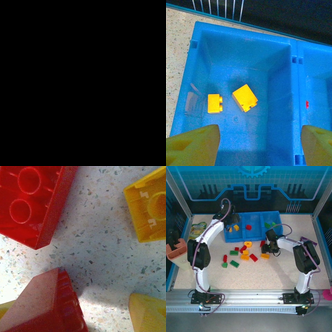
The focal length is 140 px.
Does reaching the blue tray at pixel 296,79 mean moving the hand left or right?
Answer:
right
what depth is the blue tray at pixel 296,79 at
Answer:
0.195 m
